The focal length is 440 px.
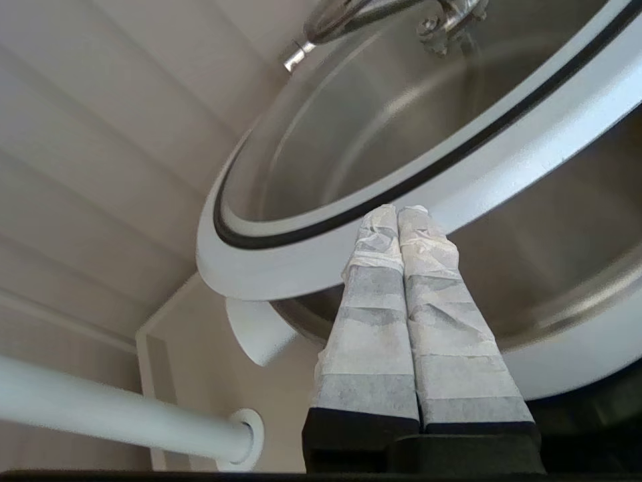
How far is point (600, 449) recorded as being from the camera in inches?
8.87

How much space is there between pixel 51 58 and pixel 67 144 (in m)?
0.075

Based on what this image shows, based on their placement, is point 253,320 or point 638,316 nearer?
point 638,316

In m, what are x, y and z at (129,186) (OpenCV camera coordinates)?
(-0.196, -0.056, 0.467)

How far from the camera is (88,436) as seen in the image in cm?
41.7

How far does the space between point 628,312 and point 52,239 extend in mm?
498

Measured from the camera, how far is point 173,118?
0.448m

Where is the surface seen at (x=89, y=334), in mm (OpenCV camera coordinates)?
(-264, 108, 520)

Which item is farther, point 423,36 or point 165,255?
point 165,255

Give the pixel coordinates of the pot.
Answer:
(634,322)

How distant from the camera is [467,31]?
1.141 ft

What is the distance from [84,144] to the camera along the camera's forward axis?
431 mm

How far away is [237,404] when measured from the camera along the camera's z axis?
16.17 inches

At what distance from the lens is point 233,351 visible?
0.450 metres

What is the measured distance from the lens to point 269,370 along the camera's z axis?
1.344 feet

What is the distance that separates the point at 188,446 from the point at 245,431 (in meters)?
0.053

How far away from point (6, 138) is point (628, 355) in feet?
1.644

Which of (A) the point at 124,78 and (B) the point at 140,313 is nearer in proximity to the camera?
(A) the point at 124,78
